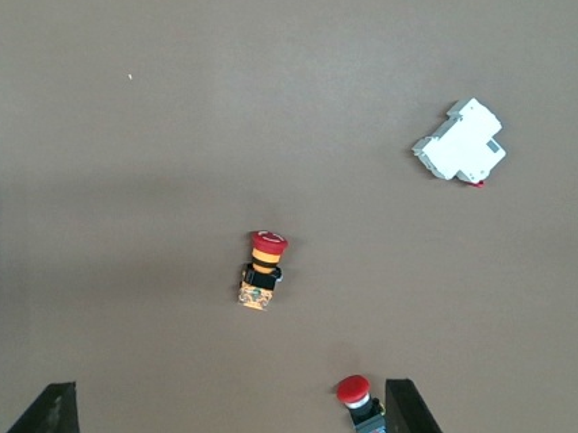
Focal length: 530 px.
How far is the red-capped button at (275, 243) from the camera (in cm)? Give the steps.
Real span ~ 3.4 cm
Edges: (254, 240), (287, 245)
Apparent span = sqrt((287 - 254)**2 + (245 - 240)**2) = 33 px
Depth = focal length * real span / apparent span = 530 * 3.4 / 33 = 54.6 cm
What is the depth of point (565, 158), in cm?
56.4
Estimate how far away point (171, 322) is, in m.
0.573
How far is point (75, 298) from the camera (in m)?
0.566
